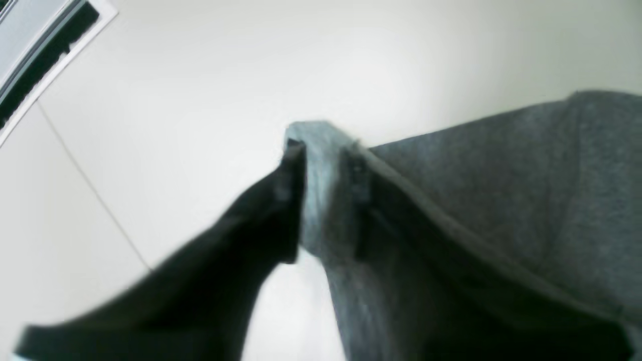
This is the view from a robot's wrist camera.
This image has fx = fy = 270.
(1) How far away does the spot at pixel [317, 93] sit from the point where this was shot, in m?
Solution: 0.213 m.
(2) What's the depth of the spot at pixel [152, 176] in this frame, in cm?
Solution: 22.3 cm.
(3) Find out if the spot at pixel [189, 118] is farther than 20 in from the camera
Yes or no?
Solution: No.
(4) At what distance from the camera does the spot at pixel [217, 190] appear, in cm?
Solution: 20.8 cm.
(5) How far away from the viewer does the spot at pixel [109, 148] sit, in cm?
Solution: 23.9 cm.
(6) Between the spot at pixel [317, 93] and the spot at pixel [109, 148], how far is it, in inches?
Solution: 7.5 in.
